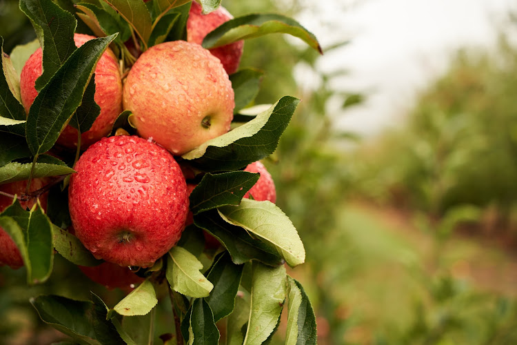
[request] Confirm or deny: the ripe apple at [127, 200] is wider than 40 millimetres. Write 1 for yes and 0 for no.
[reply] 1
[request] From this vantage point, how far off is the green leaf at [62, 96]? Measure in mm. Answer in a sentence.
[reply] The distance from the camera to the green leaf at [62, 96] comes out to 354 millimetres.
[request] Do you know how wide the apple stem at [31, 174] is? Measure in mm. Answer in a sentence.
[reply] For the apple stem at [31, 174], the width is 2 millimetres.
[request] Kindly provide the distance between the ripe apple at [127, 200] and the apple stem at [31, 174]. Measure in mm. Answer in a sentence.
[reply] The real-world distance between the ripe apple at [127, 200] and the apple stem at [31, 174] is approximately 58 millimetres.
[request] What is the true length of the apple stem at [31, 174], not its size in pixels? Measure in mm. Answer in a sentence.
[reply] At its longest, the apple stem at [31, 174] measures roughly 24 millimetres.
